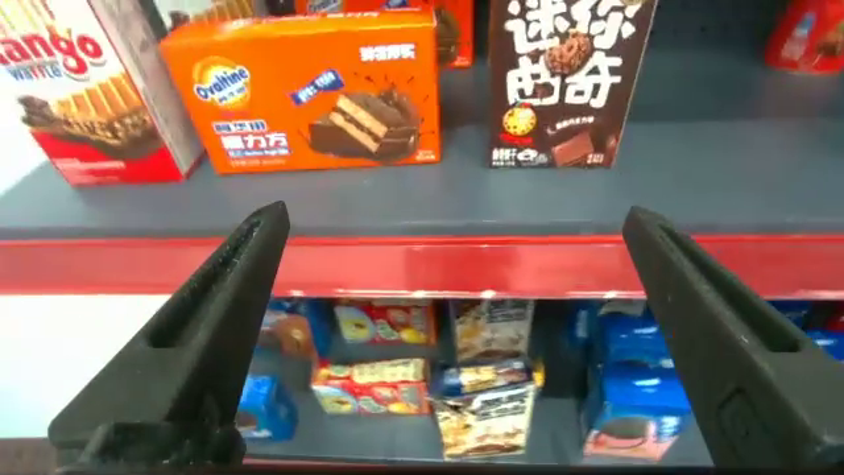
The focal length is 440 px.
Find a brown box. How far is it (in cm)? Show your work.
Position in the image: (567, 45)
Edges: (492, 83), (633, 83)
Size in pixels = 633 - 492 = 141 px
Physical size ≈ 8.7 cm
Depth = focal length * physical size / size in pixels = 440 * 8.7 / 141 = 27.1 cm
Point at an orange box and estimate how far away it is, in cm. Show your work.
Position in the image: (309, 90)
Edges: (182, 98), (436, 85)
Size in pixels = sqrt((436 - 182)^2 + (98 - 85)^2) = 254 px
Physical size ≈ 17.4 cm
Depth = focal length * physical size / size in pixels = 440 * 17.4 / 254 = 30.1 cm
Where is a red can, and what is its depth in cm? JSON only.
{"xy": [807, 40], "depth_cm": 38.0}
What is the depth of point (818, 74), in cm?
39.3
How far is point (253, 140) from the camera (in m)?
0.316
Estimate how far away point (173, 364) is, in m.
0.074
